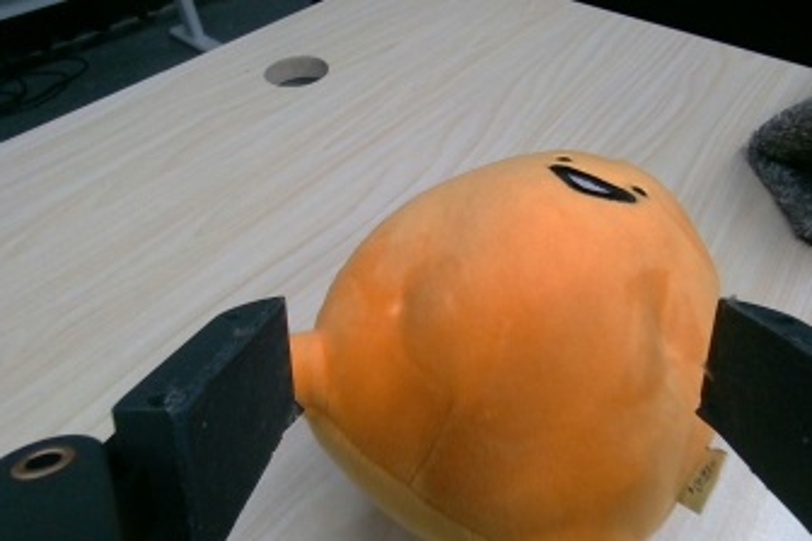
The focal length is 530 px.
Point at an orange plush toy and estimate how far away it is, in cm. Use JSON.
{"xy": [499, 356], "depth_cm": 12.5}
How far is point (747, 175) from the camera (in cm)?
32.4
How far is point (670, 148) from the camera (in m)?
0.34
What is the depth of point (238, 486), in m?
0.08
